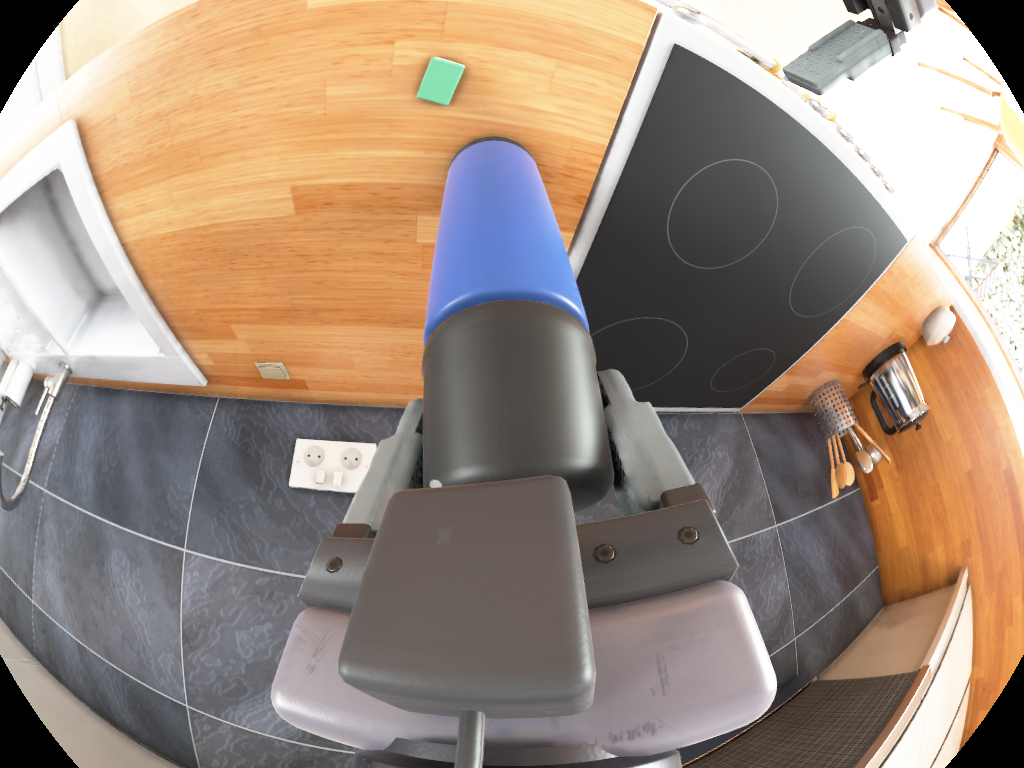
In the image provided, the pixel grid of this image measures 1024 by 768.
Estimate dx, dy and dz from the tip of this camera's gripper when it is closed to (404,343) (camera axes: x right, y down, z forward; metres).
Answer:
(-0.148, -0.067, 0.299)

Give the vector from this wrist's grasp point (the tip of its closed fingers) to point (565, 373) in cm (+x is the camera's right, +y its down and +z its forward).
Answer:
(1.5, -1.6, -4.5)

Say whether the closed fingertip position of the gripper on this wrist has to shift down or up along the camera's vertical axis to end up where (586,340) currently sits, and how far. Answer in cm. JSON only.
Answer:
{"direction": "up", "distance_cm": 2.9}

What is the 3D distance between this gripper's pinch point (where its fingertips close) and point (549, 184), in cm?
23.4

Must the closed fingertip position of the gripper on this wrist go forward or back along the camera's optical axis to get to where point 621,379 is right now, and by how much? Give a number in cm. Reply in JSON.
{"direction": "back", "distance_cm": 2.1}

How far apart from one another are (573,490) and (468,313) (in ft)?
0.23

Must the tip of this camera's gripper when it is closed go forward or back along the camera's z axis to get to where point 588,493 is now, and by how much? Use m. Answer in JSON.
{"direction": "back", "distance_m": 0.051}

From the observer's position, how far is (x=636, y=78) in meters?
0.19

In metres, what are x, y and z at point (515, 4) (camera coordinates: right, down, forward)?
(0.002, -0.270, 0.142)

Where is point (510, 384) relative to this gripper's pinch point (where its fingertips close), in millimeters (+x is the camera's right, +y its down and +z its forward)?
(-2, -12, -52)

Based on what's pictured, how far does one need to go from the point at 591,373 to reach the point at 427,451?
0.210 ft

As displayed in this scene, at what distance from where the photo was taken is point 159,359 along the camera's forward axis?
1.245 feet

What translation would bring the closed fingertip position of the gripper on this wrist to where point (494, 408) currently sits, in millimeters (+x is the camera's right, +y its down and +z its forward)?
(-7, -5, -56)

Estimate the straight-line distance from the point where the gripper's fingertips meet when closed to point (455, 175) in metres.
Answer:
0.17

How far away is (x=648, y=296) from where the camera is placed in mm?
407

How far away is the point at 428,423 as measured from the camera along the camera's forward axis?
0.384ft

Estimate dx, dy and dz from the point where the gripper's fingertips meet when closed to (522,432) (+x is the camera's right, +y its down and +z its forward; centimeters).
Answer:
(0.1, 0.2, -6.0)

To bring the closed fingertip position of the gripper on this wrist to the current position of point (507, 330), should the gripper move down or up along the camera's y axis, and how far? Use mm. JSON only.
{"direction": "up", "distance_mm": 30}

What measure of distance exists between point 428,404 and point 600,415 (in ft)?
0.20

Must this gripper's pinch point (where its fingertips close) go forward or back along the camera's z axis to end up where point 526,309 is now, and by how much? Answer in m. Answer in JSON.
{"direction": "back", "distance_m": 0.037}
